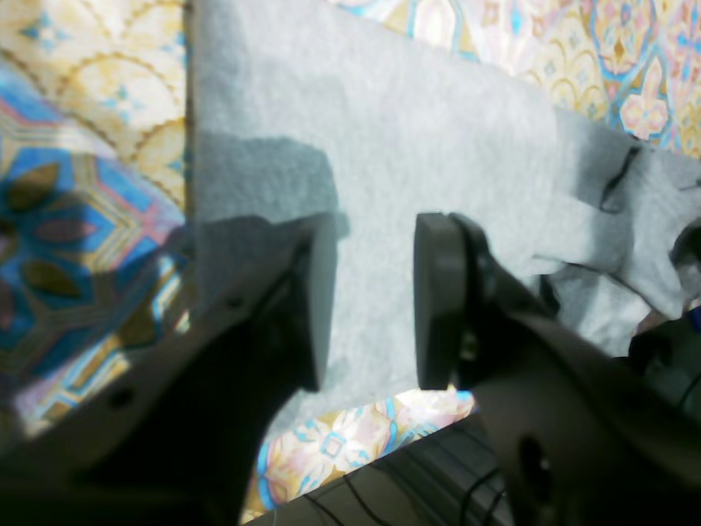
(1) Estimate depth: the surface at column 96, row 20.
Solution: Maybe 14.7 cm.
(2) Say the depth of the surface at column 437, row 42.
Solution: 21.7 cm from the camera.
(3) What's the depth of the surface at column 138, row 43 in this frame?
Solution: I'd estimate 15.4 cm.
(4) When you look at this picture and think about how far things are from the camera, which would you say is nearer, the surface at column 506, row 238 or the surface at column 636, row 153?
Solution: The surface at column 506, row 238, it seems.
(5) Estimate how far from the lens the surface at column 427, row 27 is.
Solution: 21.2 cm, roughly.
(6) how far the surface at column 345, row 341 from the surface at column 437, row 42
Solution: Around 16.6 cm, point to point.
